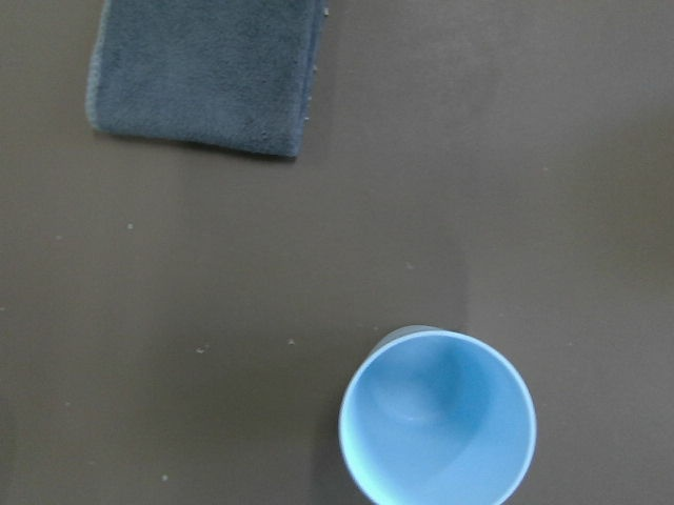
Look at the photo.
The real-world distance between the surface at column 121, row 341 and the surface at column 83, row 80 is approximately 16 cm.
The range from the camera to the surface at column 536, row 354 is 27 cm.
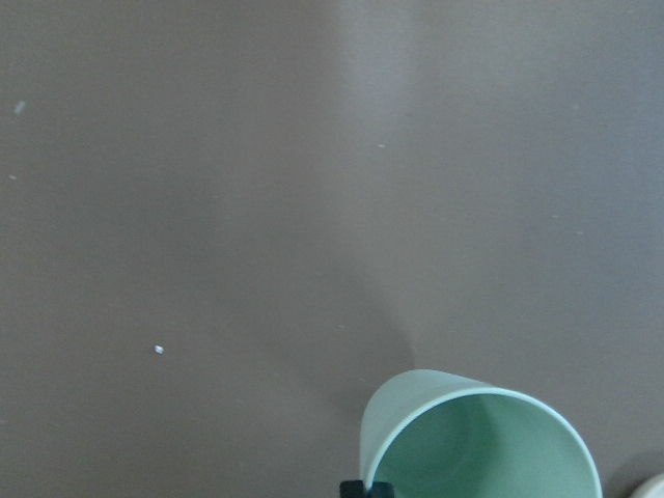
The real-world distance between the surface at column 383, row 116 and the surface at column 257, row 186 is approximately 8 cm.
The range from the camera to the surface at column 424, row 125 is 29 cm.
